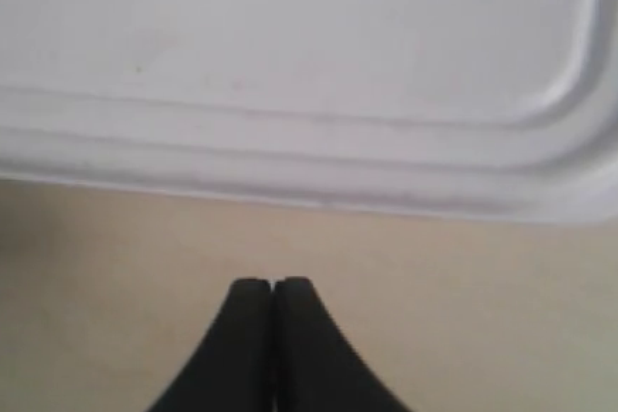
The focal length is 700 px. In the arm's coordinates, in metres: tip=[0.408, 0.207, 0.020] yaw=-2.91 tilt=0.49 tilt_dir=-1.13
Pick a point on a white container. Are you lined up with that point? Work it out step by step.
White container: pixel (401, 17)
Where the gripper would land: (288, 302)
Error right in the image: about 0.027 m
Error up in the image: about 0.071 m
Image right, in the arm's axes = (cos(yaw), sin(yaw)) = (cos(-2.91), sin(-2.91)) = (-0.973, -0.230)
Image up, in the arm's axes = (-sin(yaw), cos(yaw)) = (0.230, -0.973)
Move = error right * image right + error up * image up = 0.027 * (-0.973, -0.230) + 0.071 * (0.230, -0.973) = (-0.010, -0.075) m
Goal = tip + move = (0.408, 0.207) + (-0.010, -0.075) = (0.398, 0.132) m
Distance to move = sqrt((-0.010)^2 + (-0.075)^2) = 0.076 m
Lined up (within 0.02 m)? 0.076 >= 0.02, so no
